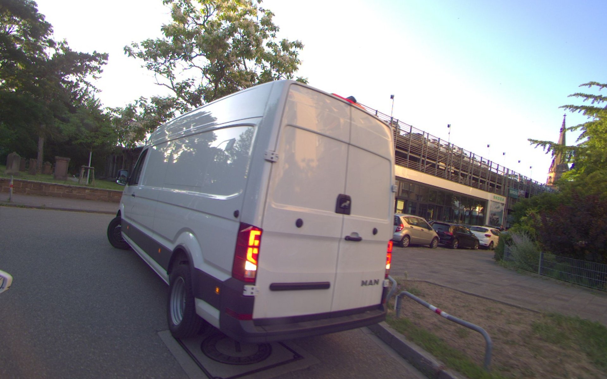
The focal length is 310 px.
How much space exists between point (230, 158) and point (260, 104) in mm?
557

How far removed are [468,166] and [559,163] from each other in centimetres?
1373

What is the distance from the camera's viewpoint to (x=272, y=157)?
247 cm

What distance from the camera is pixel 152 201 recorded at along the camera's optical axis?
460cm

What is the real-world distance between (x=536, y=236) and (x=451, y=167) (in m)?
25.8

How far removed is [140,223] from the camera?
5.02 metres

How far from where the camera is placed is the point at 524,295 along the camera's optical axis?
6715 millimetres

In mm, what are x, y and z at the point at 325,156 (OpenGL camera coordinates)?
(181, 363, -2799)

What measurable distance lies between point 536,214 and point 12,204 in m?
19.2

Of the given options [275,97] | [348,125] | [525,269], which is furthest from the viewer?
[525,269]

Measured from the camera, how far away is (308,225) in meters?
2.67

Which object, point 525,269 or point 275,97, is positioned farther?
point 525,269

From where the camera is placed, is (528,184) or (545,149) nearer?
(545,149)

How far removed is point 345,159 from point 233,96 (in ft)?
4.48

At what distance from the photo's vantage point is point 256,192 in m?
2.46

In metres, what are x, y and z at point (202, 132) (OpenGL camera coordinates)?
(-1.19, 0.74, -3.63)

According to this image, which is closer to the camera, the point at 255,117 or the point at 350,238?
the point at 255,117

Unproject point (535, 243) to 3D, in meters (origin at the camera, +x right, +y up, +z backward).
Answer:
(8.27, -1.56, -11.19)

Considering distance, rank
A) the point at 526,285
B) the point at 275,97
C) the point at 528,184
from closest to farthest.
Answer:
the point at 275,97, the point at 526,285, the point at 528,184

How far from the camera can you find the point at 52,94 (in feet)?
103

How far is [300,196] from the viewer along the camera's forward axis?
2.66 m

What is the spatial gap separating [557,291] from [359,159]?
757 cm

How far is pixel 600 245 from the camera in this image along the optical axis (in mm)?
7962
